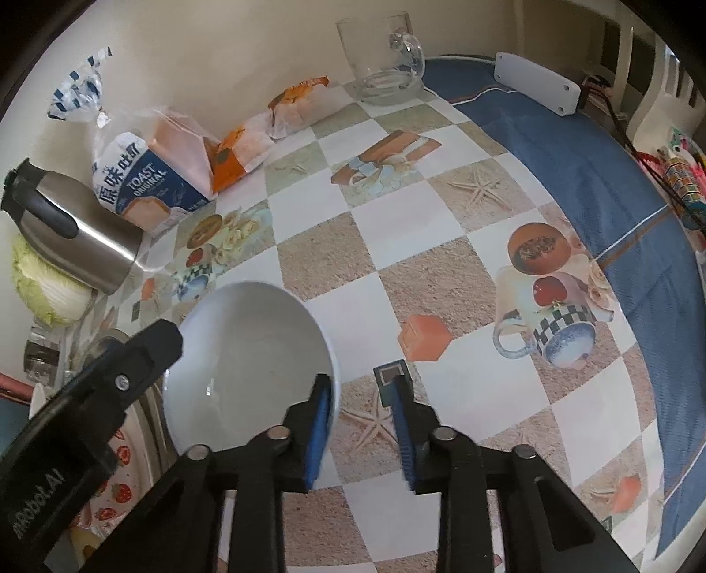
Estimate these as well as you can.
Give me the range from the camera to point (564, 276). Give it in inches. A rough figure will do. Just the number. 6
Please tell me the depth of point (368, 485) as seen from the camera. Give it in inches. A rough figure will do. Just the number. 5
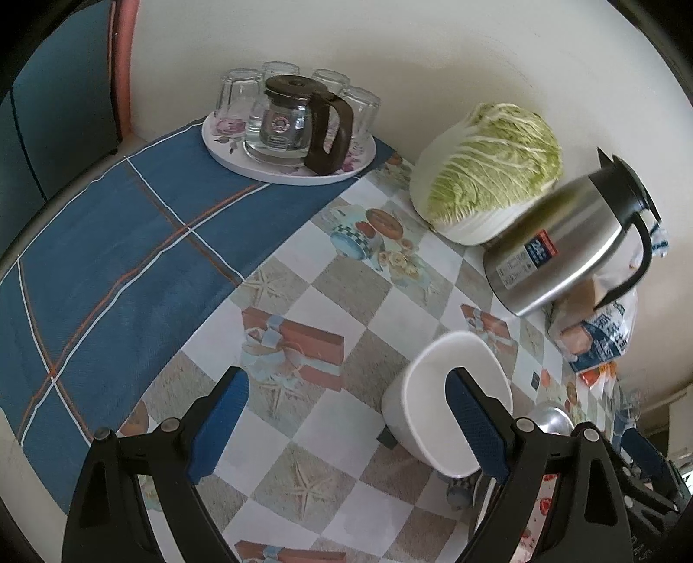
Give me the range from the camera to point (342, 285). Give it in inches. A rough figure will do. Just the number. 10
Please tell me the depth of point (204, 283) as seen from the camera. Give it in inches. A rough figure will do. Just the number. 9
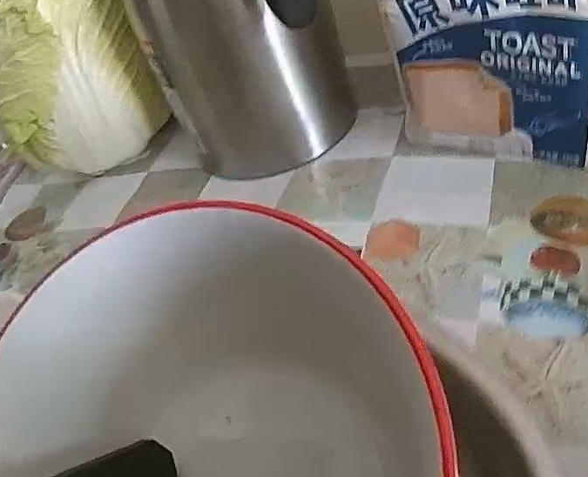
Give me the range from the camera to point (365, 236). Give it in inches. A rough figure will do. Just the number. 12
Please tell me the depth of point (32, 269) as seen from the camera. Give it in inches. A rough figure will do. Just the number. 16
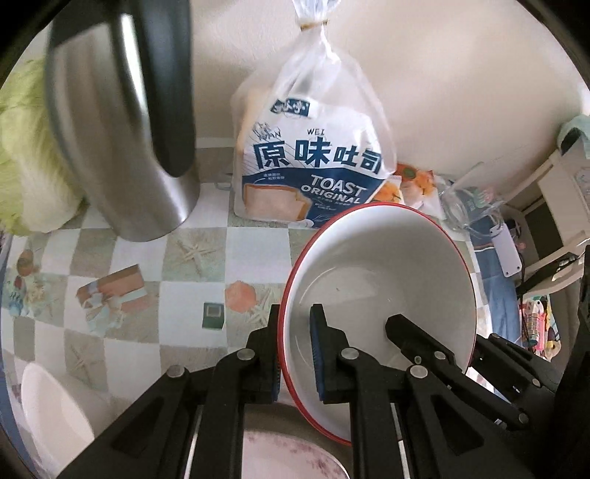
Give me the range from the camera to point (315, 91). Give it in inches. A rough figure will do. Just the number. 5
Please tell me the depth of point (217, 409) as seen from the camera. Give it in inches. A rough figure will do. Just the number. 2
